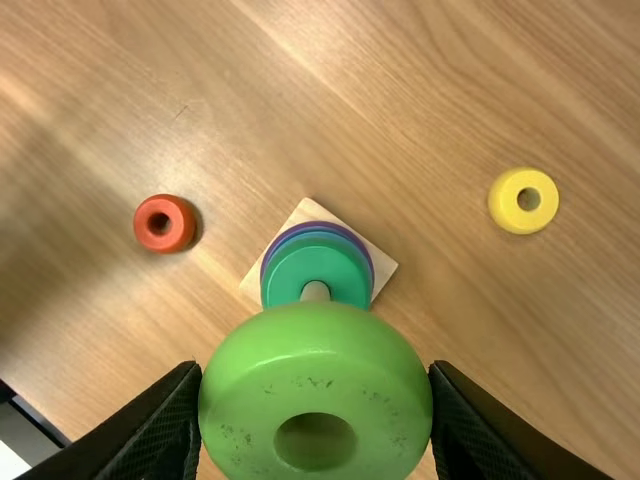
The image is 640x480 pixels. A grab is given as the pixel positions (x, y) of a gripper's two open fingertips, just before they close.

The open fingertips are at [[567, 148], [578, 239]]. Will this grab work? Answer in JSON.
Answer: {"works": false, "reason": "misses"}

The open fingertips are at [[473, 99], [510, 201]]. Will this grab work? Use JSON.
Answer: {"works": false, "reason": "finger_hits_object"}

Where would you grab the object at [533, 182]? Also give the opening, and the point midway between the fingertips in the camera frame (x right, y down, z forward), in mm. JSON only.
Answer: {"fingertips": [[511, 155], [520, 246]], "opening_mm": 69, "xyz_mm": [152, -31, 289]}

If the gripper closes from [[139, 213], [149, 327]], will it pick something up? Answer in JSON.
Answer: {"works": false, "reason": "finger_hits_object"}

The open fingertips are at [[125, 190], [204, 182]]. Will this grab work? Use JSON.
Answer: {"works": false, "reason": "slips"}

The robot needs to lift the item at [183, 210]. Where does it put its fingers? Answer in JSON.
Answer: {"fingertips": [[169, 181], [170, 265]]}

